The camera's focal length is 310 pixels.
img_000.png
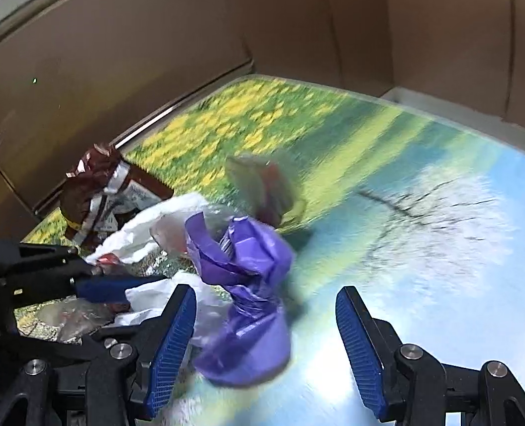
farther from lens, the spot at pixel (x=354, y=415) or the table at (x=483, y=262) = the table at (x=483, y=262)
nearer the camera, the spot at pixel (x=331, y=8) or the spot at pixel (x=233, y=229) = the spot at pixel (x=233, y=229)
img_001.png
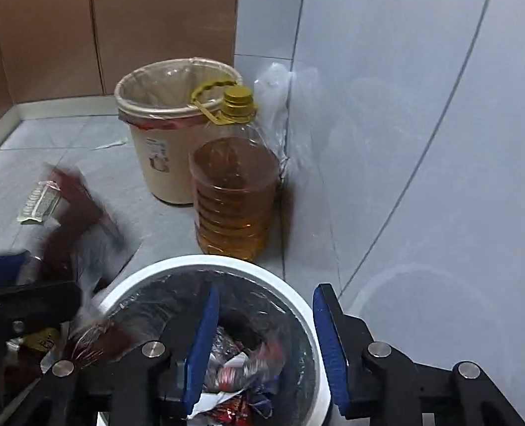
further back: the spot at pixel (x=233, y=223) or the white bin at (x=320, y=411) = the spot at pixel (x=233, y=223)
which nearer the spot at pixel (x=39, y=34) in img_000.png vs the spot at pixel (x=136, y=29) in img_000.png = the spot at pixel (x=39, y=34) in img_000.png
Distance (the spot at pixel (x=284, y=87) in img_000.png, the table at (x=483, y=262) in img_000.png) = 33.2 centimeters
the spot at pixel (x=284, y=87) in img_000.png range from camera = 39.5 centimeters
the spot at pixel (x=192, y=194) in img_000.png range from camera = 27.6 centimeters
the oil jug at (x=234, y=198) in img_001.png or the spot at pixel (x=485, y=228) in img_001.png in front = the spot at pixel (x=485, y=228) in img_001.png
